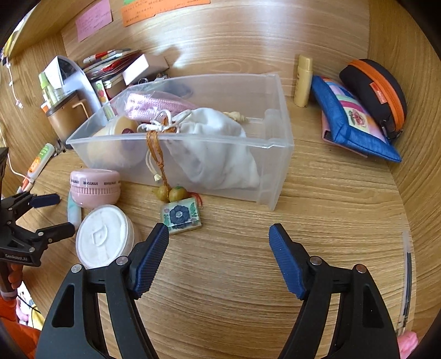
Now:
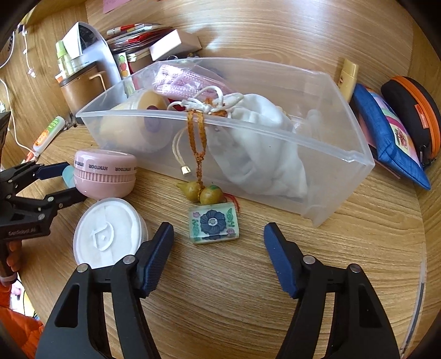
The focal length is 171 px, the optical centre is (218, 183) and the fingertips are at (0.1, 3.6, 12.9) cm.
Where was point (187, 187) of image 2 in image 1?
[159, 190]
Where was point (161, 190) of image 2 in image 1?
[141, 196]
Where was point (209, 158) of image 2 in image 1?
[175, 165]
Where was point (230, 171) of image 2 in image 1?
[190, 173]
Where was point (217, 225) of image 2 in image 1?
[182, 216]
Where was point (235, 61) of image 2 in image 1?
[192, 78]
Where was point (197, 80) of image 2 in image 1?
[156, 104]
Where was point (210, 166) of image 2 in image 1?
[176, 171]
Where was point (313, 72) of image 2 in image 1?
[263, 75]
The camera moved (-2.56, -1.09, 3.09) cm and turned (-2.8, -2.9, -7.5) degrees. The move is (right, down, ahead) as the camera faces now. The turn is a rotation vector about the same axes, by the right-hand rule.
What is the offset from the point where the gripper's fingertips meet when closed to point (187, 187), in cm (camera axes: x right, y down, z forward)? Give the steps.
Same point in image 1: (159, 190)
Lens distortion: too large to triangulate
Depth ≈ 13.5 cm
Right of the camera = (x - centre x) * depth / focal length = (187 - 218) * 13.5 / 171 = -2.4 cm
Down from the camera = (y - centre y) * depth / focal length = (187 - 183) * 13.5 / 171 = 0.3 cm
Offset = (right, down, depth) - fingertips = (-2.4, 0.3, 13.5) - (0.1, 3.6, 12.9) = (-2.5, -3.3, 0.6) cm
If I closed now, would that point be between the fingertips? no
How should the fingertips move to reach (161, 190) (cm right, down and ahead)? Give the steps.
Same point in image 1: (141, 196)
Lens distortion: small
Without the rotation = (141, 196) rotated by (2.8, 2.9, 7.5) degrees = (151, 178)
Disparity in y = 178 - 190 = -12 px
Pixels from centre = 178 - 183 = -5 px
Depth = (focal length * move down - pixels from centre * move ahead) / disparity = (171 * (-1.09) - (-5) * 3.09) / (-12) = (-186.39 - (-15.45)) / (-12) = -170.94 / (-12) = 14.2 cm
Right of the camera ≈ -4.9 cm
Down from the camera ≈ 0.6 cm
Offset = (right, down, depth) - fingertips = (-4.9, 0.6, 14.2) - (0.1, 3.6, 12.9) = (-5.0, -3.0, 1.3) cm
If I closed now, would that point be between the fingertips? no
